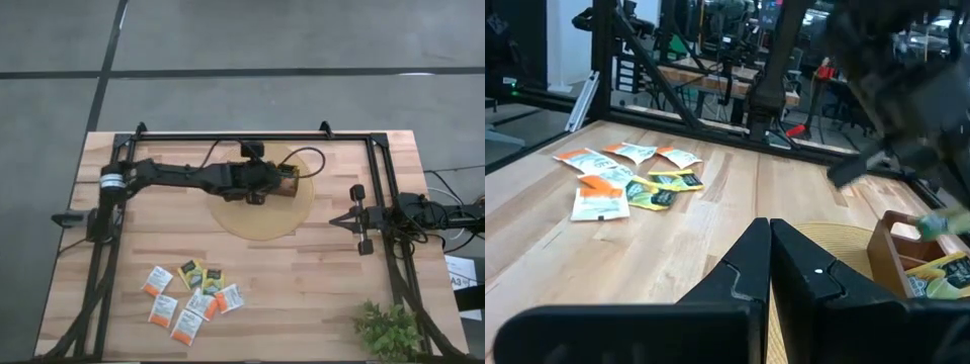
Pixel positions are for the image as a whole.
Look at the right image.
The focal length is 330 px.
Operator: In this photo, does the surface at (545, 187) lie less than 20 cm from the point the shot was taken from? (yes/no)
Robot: No
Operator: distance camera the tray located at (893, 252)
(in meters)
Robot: 0.361
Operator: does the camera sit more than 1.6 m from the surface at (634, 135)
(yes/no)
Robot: No
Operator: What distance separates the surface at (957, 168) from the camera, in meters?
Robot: 0.267
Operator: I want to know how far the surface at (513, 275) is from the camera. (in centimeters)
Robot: 31.1
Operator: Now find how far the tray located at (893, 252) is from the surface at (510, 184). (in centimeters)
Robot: 49.2
